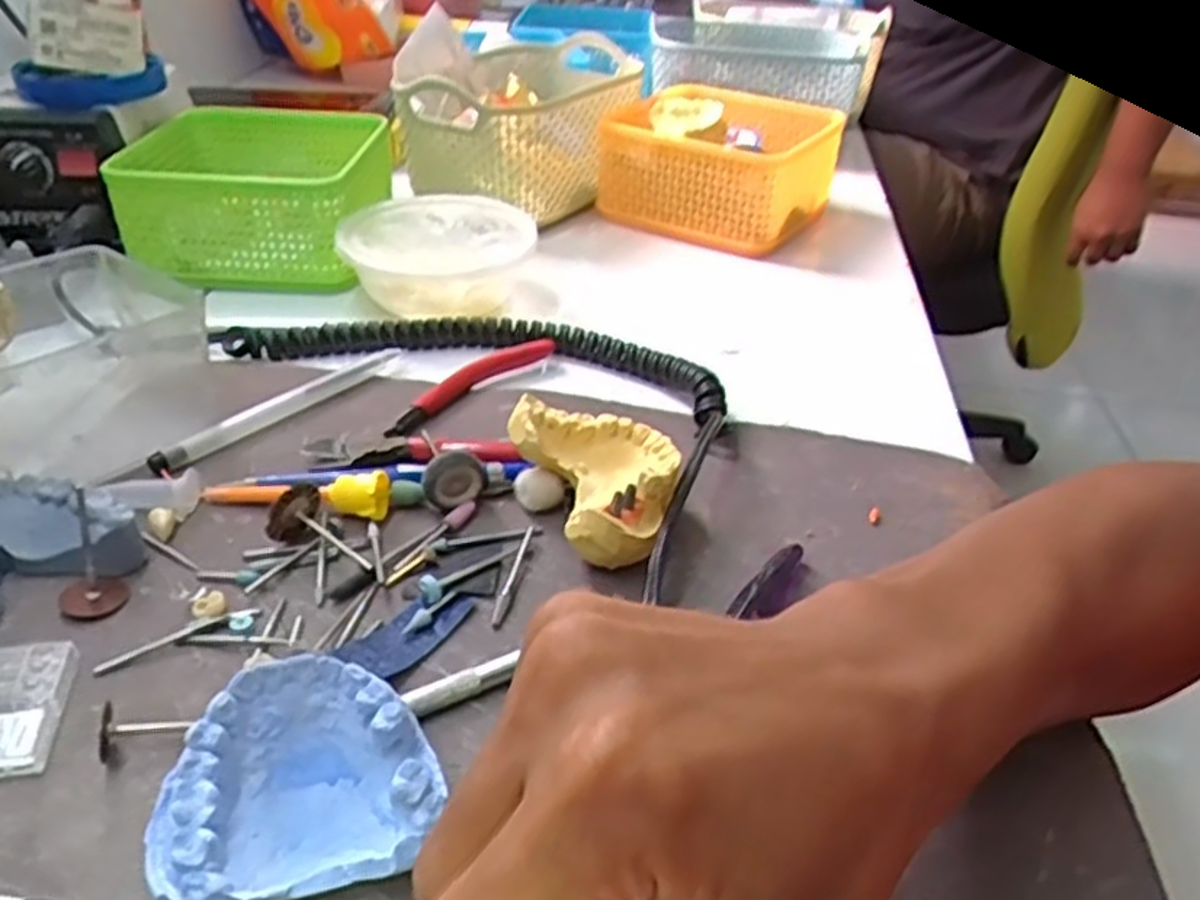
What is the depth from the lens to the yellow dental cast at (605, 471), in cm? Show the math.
Edge pixels: (507, 421), (678, 483)
Physical span across the line of sight ≈ 6.9 cm
Span in the image = sqrt((678 - 507)^2 + (483 - 421)^2) = 182 px
Focal length ≈ 930 px
Depth = focal length * physical span / span in the image = 930 * 6.9 / 182 = 35.3 cm
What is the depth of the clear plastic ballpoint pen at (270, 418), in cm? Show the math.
Edge pixels: (149, 469), (396, 352)
Physical span across the line of sight ≈ 12.2 cm
Span in the image = sqrt((396 - 149)^2 + (469 - 352)^2) = 273 px
Depth = focal length * physical span / span in the image = 930 * 12.2 / 273 = 41.6 cm
